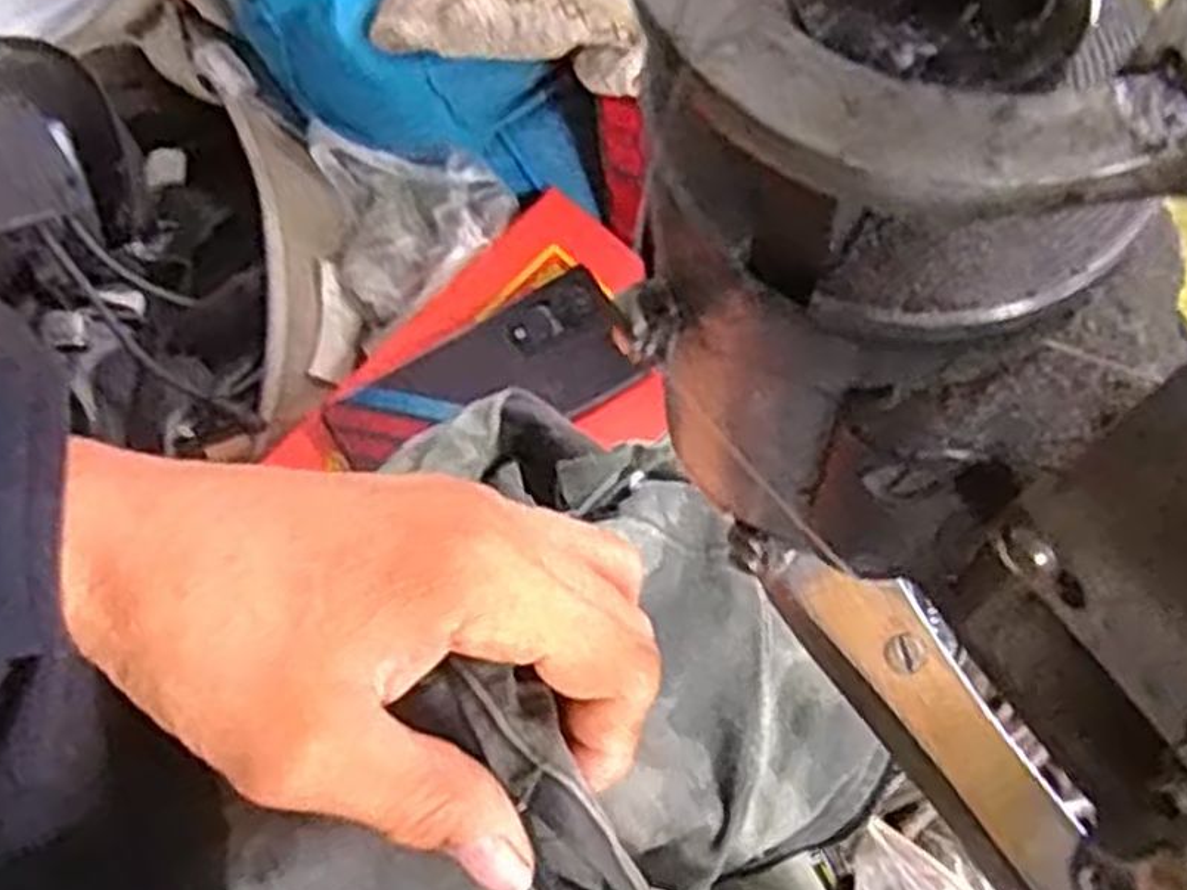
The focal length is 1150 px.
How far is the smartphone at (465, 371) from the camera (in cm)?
62.0
